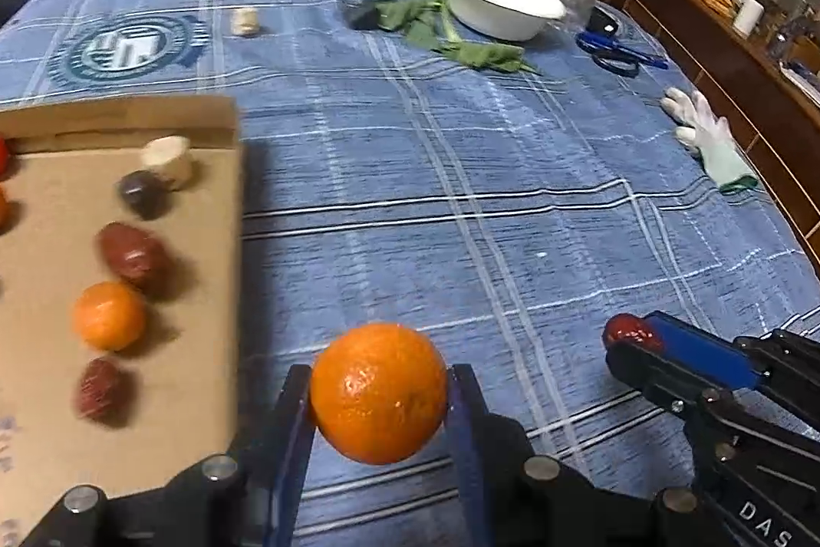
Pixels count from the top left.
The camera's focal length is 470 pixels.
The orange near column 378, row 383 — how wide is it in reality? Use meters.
0.031 m.
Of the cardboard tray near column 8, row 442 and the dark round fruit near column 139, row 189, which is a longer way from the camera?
The dark round fruit.
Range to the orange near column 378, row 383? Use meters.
0.099 m.
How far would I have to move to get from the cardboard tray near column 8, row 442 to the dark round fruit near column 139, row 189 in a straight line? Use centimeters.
14.8 cm.
